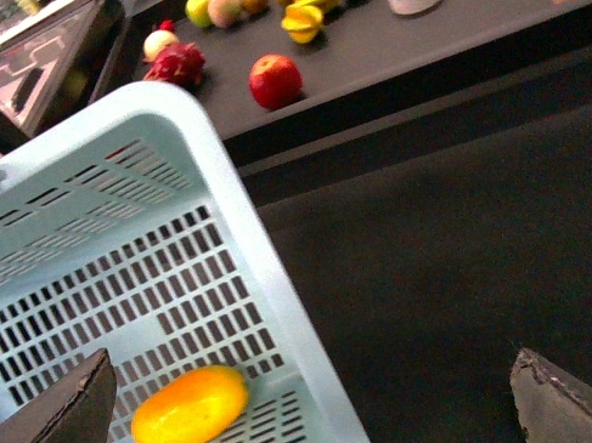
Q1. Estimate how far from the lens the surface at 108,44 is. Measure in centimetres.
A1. Depth: 126.6 cm.

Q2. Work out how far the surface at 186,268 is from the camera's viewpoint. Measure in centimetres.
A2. Depth: 45.0 cm.

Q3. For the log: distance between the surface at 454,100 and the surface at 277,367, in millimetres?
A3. I'd say 400 mm.

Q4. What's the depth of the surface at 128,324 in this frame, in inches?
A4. It's roughly 18.2 in from the lens.

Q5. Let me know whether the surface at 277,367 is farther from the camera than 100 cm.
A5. no

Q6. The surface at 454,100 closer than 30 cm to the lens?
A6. no

